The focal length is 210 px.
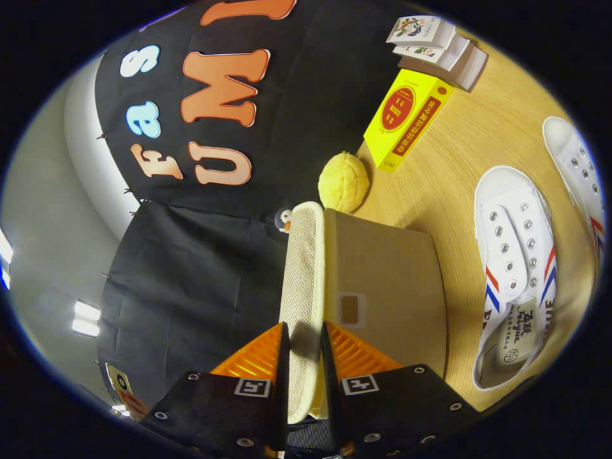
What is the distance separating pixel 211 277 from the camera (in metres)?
1.031

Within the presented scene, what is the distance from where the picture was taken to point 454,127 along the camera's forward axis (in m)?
0.230

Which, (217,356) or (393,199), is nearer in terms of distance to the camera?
(393,199)

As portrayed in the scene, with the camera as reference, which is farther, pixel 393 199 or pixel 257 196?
pixel 257 196

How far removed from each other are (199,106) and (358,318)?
85.3 centimetres

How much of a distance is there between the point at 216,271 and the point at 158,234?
467 mm

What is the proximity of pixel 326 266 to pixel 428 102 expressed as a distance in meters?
0.365

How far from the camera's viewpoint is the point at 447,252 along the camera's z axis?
0.782 ft

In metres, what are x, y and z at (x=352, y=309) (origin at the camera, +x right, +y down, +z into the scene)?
(0.039, 0.077, 0.161)

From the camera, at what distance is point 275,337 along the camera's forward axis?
11.3 cm

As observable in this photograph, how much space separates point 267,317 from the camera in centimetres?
100.1

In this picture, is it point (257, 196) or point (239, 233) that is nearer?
point (257, 196)

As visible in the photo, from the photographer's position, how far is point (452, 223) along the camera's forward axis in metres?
0.238

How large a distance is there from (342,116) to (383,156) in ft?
1.139

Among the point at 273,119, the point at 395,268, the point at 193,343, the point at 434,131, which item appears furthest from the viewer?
the point at 193,343

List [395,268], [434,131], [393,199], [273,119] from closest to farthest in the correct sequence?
1. [395,268]
2. [434,131]
3. [393,199]
4. [273,119]

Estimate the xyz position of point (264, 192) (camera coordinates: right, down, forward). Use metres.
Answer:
(-0.204, -0.215, 1.016)

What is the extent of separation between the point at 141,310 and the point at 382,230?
1242 millimetres

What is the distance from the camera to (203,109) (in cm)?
58.4

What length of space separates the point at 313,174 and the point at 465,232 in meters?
0.750

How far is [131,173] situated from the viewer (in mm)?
879

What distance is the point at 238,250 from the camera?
3.783ft

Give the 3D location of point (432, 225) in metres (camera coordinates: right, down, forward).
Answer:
(0.195, -0.008, 0.281)
